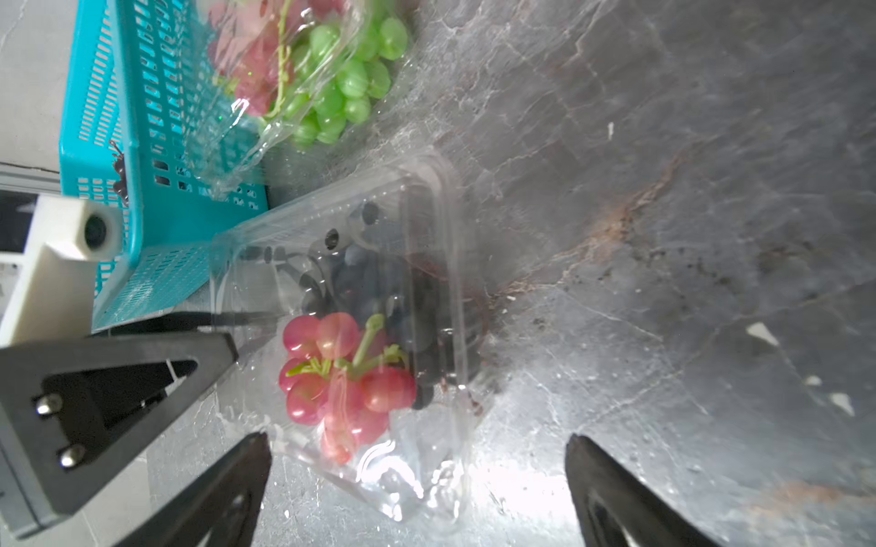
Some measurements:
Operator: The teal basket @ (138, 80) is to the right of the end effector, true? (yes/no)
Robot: no
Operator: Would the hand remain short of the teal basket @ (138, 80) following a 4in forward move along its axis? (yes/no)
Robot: yes
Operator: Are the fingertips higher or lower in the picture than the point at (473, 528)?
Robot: higher
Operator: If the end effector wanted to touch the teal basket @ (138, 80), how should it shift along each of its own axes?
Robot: 7.4in left, then 4.1in up, then 6.6in forward
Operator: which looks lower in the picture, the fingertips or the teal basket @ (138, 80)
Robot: the fingertips
